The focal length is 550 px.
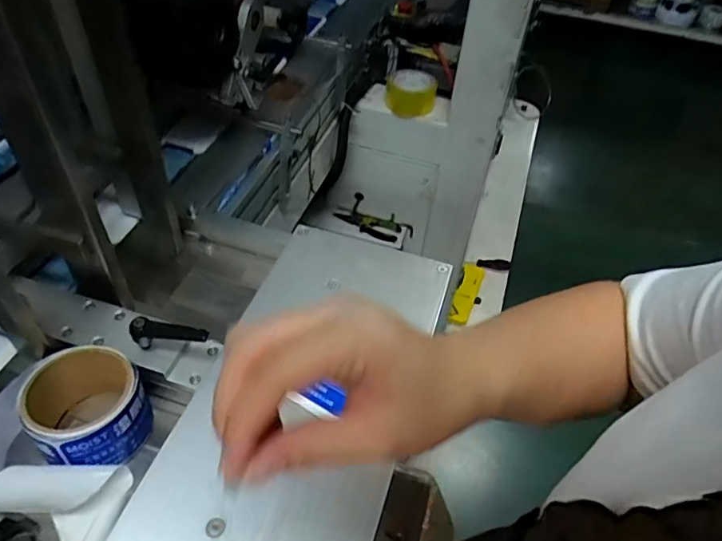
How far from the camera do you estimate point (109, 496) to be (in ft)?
1.475

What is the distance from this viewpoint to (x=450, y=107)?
1.046 meters

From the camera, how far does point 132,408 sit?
45.7 centimetres

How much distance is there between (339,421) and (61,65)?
508mm

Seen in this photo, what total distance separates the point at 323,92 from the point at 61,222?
0.591 meters

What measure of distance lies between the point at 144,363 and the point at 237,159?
1.509 ft

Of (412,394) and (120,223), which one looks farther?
(120,223)

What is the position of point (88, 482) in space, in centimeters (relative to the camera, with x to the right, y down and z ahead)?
(-21.7, 16.9, 44.1)

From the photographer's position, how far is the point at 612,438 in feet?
0.890

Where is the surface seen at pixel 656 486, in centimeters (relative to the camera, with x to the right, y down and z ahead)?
(12.6, 9.2, 23.2)

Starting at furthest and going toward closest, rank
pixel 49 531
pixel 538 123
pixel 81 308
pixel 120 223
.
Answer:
pixel 538 123, pixel 120 223, pixel 81 308, pixel 49 531

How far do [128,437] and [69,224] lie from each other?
192 millimetres

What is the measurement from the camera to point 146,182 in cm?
59.6

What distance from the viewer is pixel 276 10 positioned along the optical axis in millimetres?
777

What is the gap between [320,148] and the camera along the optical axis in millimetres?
1007

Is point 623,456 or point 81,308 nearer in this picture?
point 623,456

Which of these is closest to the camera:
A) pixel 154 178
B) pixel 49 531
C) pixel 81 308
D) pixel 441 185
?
pixel 49 531

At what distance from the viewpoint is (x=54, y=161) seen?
0.440 metres

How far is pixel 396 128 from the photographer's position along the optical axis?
111.3cm

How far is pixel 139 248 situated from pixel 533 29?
5.923ft

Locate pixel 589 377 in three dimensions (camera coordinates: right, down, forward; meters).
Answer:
(0.138, 0.064, 0.328)

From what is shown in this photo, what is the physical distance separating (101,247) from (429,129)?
729 millimetres

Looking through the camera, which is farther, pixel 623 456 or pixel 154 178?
pixel 154 178
